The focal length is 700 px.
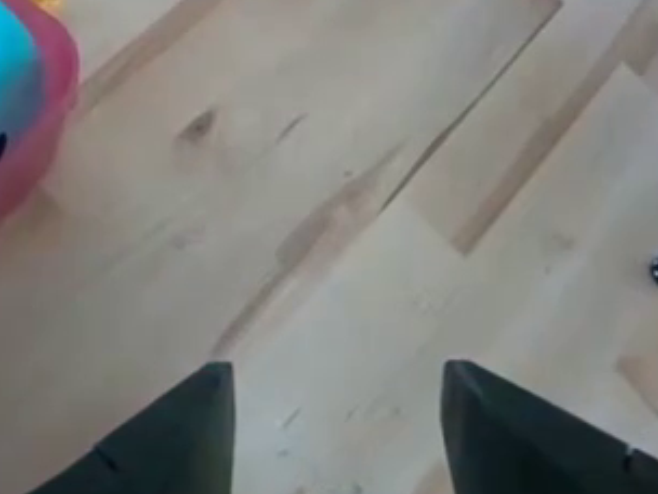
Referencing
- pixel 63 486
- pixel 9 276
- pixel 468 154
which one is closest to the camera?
pixel 63 486

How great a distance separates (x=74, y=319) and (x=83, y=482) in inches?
8.47

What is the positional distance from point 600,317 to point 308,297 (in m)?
0.146

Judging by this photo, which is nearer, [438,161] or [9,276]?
[9,276]

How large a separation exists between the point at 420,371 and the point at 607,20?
22.7 cm

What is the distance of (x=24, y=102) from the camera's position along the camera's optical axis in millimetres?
223

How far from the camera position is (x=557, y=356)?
0.332 m

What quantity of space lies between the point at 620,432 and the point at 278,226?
0.186m

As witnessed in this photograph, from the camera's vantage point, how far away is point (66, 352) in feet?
0.863

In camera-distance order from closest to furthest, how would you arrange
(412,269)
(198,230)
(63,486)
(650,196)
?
(63,486) → (198,230) → (412,269) → (650,196)

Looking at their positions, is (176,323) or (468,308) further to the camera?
(468,308)

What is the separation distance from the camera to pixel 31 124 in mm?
230

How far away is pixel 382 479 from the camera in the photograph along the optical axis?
29.0 cm

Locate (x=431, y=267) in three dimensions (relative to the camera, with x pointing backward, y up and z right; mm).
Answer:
(-322, -10, 46)

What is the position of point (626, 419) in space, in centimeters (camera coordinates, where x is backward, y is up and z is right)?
(-33.5, -8.1, 13.9)

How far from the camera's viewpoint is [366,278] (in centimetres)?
31.1

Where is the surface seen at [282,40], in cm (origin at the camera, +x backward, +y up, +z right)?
(-32.7, 9.6, -2.2)

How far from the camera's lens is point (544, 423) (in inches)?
3.30

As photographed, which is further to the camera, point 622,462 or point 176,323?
point 176,323

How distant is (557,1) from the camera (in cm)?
38.7

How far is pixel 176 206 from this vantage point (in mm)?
291

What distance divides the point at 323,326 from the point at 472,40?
0.555 ft
